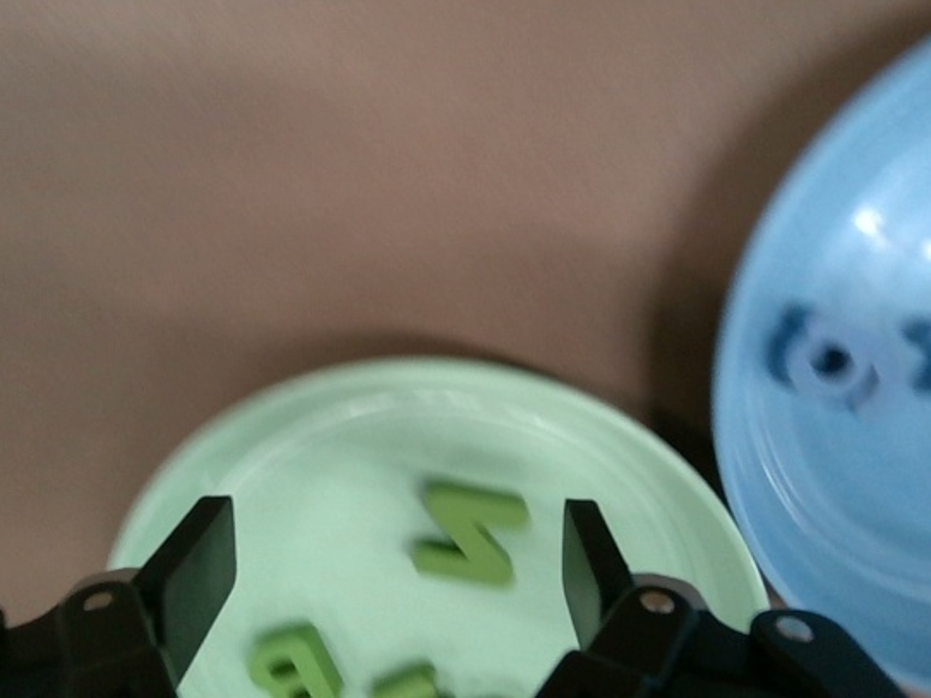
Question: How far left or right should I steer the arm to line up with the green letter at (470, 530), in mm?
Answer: 20 mm to the right

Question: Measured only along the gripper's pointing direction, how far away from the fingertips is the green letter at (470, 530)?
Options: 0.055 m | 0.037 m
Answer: 0.037 m

